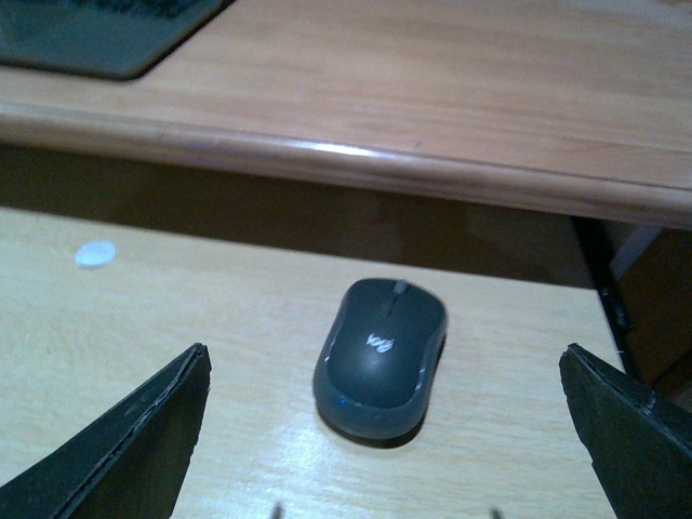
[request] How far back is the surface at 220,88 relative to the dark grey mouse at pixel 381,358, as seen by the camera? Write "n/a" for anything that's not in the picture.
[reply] 3.3 inches.
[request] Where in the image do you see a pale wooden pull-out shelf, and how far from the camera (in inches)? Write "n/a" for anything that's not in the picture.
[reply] 163,346, 9.2 inches
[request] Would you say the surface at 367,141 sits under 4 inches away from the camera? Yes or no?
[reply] No.
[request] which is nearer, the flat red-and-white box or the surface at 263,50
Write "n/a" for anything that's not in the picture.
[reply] n/a
